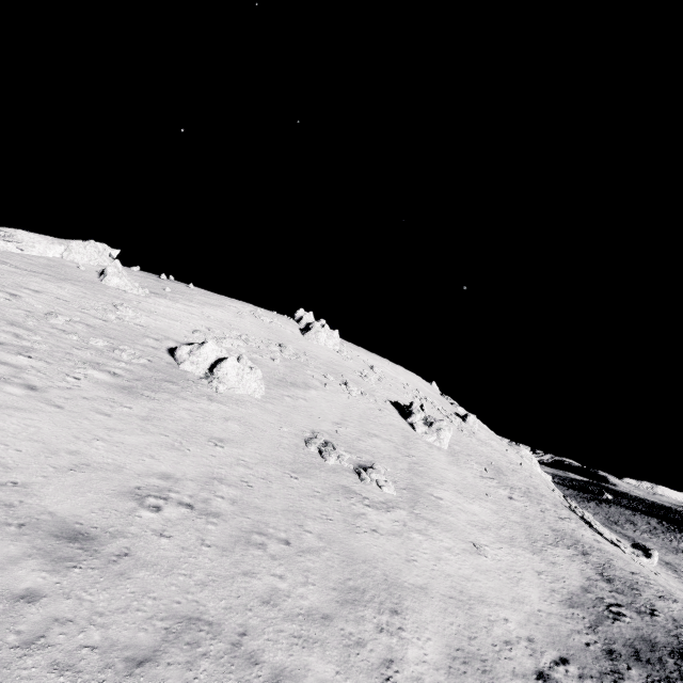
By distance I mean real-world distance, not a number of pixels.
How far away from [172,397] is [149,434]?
475 centimetres

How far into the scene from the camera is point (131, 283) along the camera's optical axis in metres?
39.3

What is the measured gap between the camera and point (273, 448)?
20719 millimetres

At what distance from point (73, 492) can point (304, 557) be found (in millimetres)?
8512

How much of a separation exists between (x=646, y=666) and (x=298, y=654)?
1786 centimetres

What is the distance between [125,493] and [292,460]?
9.64m

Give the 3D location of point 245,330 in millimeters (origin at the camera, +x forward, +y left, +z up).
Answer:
(42125, 11782, 1382)

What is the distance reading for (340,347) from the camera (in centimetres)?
5803

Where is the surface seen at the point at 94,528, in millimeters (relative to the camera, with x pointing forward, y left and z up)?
(10445, 7557, -5729)

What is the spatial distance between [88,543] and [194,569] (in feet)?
10.3

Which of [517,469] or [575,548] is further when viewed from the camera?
[517,469]

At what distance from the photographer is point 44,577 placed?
853cm

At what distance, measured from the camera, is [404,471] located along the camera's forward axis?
1075 inches

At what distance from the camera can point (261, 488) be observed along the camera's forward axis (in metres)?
16.4

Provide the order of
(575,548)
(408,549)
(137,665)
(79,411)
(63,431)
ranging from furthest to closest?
(575,548)
(408,549)
(79,411)
(63,431)
(137,665)

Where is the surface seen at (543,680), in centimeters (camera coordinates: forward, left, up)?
(1298, -769, -1288)

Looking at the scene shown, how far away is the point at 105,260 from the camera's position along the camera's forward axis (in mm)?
44812

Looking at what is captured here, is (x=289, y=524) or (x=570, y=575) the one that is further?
(x=570, y=575)

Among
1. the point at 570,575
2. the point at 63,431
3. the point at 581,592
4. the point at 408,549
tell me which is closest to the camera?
the point at 63,431

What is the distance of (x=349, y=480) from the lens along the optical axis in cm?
2138

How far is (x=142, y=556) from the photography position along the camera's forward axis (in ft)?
33.8

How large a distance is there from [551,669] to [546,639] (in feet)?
7.02

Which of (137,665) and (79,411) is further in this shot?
(79,411)
